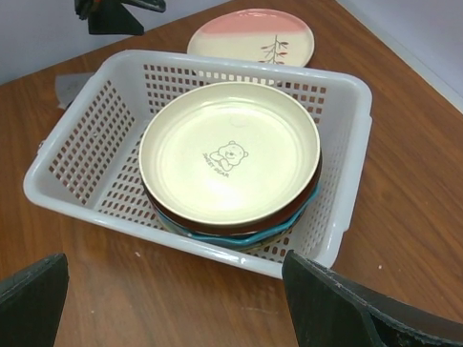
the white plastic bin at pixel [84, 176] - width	13.8in
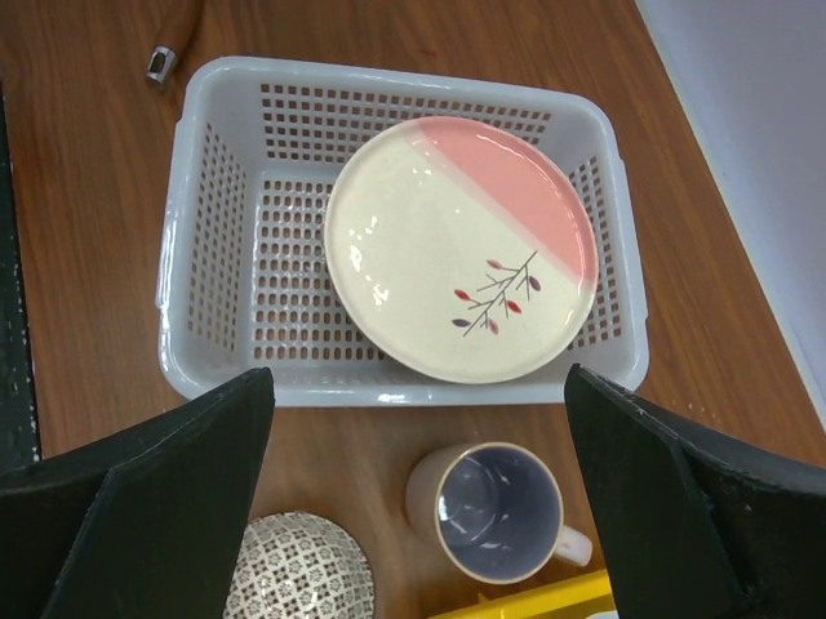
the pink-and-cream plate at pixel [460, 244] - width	8.1in
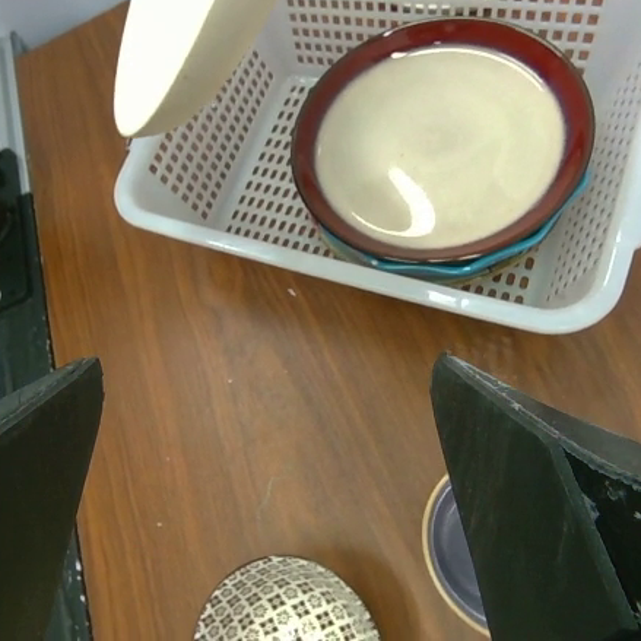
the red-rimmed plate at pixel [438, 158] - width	7.9in
